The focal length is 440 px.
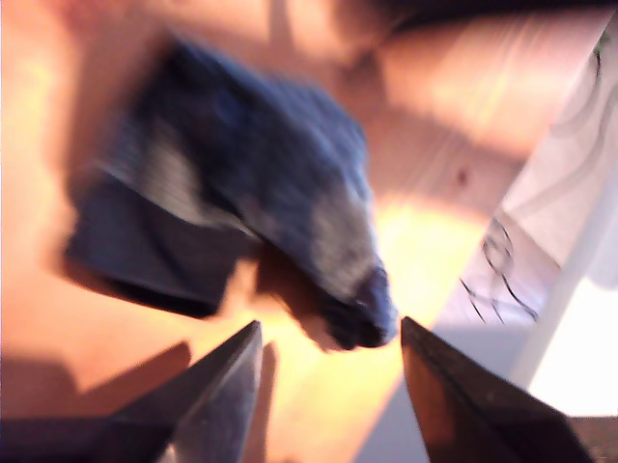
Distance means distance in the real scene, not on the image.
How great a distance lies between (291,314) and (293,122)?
0.307 feet

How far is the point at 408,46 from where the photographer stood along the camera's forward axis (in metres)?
0.265

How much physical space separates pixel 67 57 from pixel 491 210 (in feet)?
0.801

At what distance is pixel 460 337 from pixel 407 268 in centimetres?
5.8

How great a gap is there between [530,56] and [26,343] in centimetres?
33.9

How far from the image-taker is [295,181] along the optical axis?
187 mm

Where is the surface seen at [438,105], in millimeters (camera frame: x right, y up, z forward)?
(73, 84, 270)

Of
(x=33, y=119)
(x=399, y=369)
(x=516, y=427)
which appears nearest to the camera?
(x=516, y=427)

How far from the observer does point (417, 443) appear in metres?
0.245

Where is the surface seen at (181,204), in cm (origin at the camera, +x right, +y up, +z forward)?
(-6.2, 1.6, 19.6)

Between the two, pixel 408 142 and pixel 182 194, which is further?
pixel 408 142

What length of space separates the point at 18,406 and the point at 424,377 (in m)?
0.158

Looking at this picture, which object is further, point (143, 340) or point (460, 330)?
point (460, 330)

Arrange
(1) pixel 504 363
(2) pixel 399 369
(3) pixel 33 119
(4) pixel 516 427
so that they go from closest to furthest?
(4) pixel 516 427 → (3) pixel 33 119 → (2) pixel 399 369 → (1) pixel 504 363

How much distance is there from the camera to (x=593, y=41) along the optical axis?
1.097ft

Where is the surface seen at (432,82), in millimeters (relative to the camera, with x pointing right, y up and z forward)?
(69, 98, 270)

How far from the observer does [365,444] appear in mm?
230

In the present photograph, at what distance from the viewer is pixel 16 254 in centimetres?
17.5

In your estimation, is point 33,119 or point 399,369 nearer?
point 33,119

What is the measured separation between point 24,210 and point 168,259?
5.9 centimetres

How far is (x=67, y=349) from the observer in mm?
178

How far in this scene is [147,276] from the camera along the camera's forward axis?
188 mm

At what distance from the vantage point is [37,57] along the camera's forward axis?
0.610 feet
